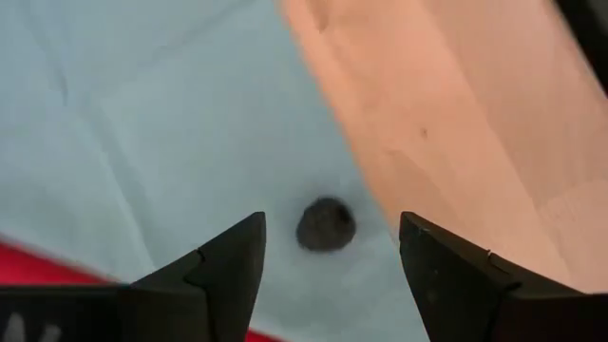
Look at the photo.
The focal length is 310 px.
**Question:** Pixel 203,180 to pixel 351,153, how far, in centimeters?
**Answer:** 7.1

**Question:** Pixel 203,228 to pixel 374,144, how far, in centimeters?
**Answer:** 8.9

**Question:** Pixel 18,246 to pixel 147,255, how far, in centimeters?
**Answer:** 7.2

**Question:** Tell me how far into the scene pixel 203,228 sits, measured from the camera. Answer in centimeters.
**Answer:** 14.7

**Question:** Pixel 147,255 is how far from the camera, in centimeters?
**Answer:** 14.9

